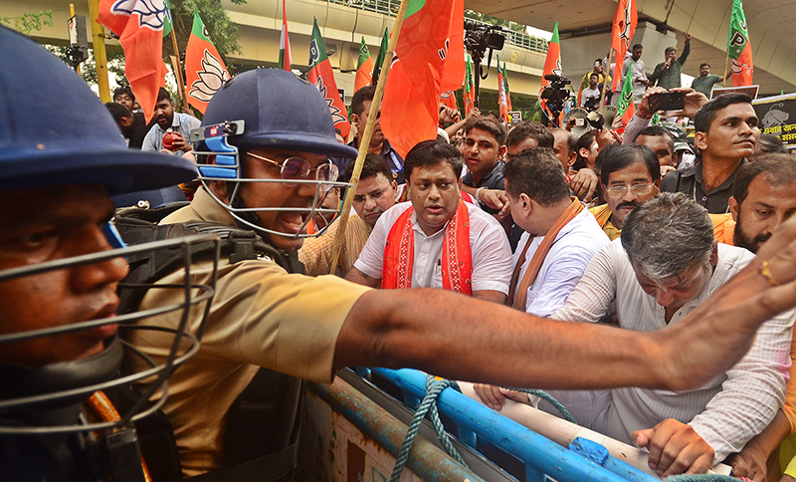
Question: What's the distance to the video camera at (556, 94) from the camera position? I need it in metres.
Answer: about 4.22 metres

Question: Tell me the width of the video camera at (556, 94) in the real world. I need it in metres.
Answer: about 0.20 metres

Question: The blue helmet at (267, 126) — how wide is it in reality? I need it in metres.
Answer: about 0.28 metres

